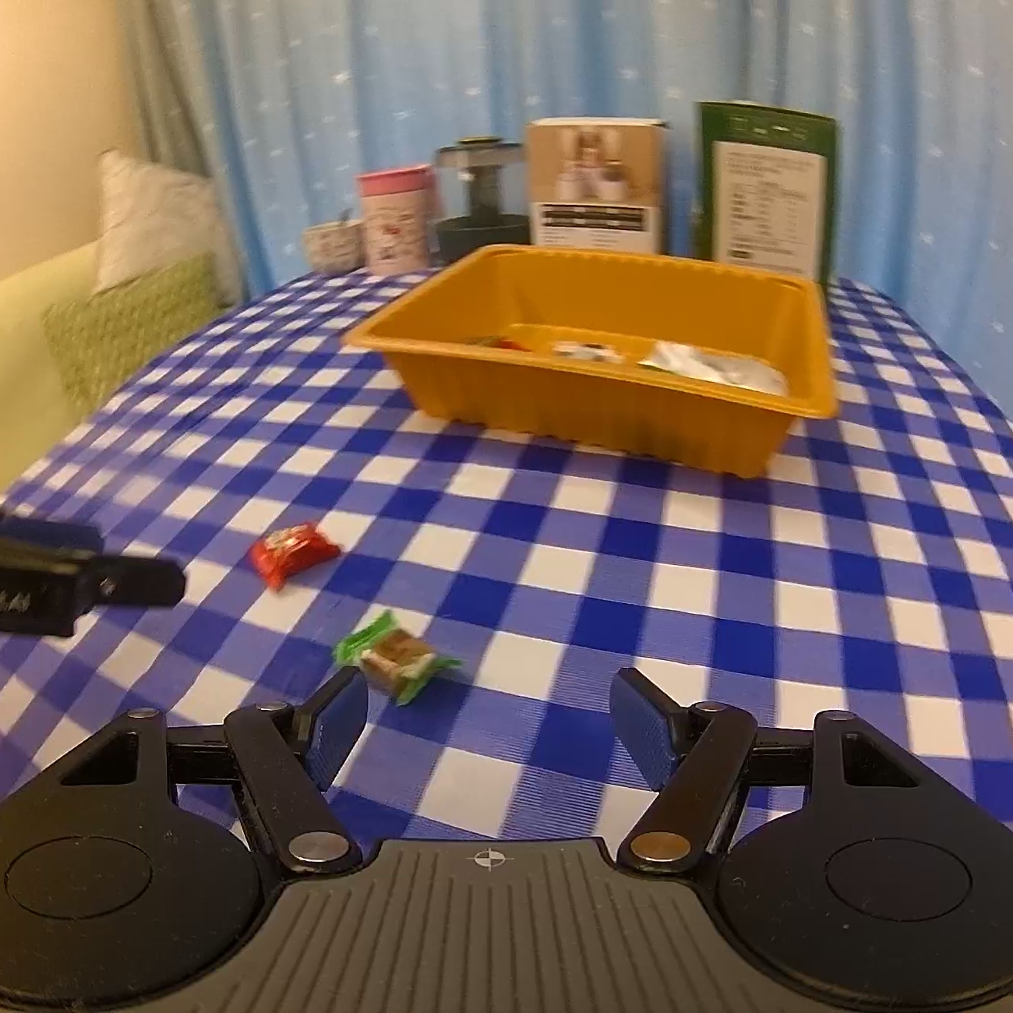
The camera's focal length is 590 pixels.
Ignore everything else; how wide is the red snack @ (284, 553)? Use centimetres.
2.2 centimetres
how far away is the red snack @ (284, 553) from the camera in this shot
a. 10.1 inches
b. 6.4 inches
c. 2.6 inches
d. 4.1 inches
a
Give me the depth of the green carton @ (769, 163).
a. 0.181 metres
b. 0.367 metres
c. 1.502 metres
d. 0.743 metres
b
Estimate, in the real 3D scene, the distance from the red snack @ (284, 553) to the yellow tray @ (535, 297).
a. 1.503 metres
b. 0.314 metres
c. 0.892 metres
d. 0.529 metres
b
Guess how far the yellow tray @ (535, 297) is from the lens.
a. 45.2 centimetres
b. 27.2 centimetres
a
